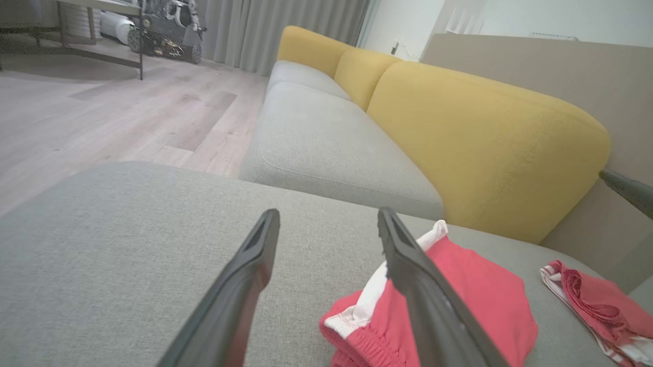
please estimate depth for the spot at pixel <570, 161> Maybe 0.587 metres.
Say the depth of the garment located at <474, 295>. It's about 0.301 metres away.
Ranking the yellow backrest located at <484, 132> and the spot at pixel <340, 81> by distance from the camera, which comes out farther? That's the spot at pixel <340, 81>.
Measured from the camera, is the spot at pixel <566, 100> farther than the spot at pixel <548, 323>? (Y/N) Y
